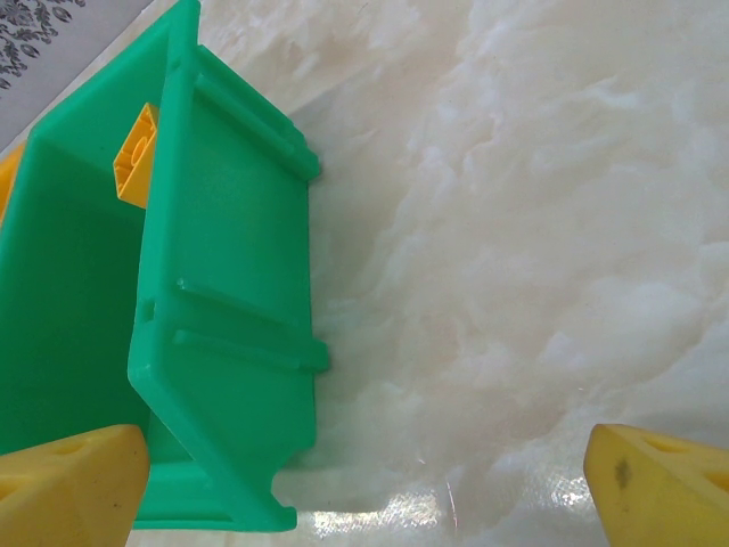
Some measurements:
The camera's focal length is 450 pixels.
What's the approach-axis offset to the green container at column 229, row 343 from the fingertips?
About 1.6 inches
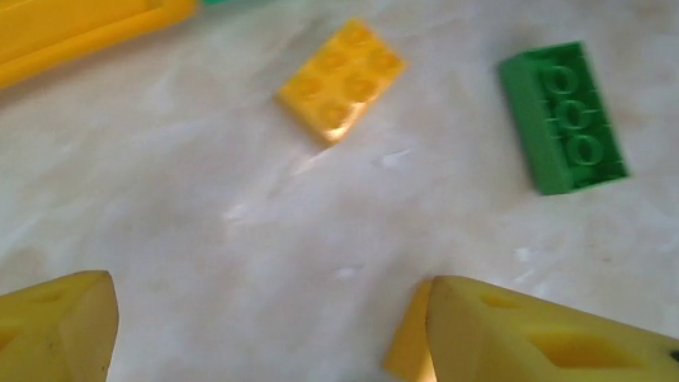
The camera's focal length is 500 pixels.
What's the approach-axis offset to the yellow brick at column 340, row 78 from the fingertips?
About 4.8 inches
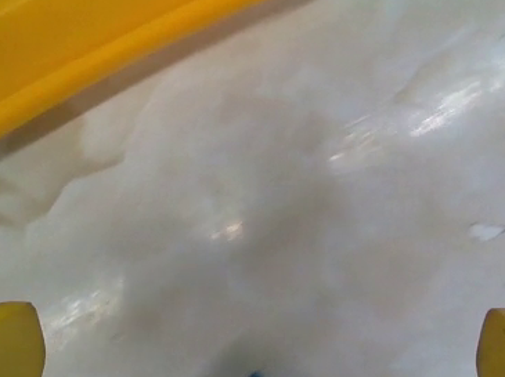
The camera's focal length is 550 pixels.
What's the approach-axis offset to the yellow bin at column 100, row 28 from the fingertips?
About 2.0 inches
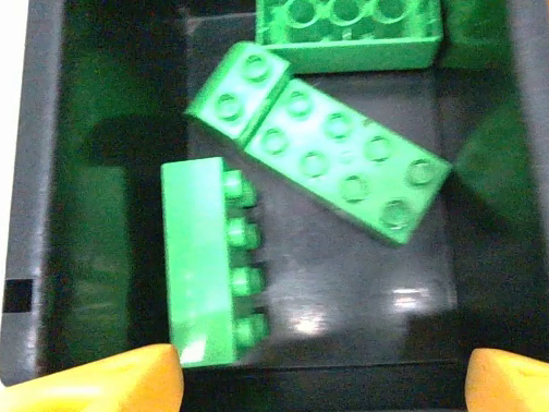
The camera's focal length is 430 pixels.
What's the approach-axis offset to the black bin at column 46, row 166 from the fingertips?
About 0.8 inches
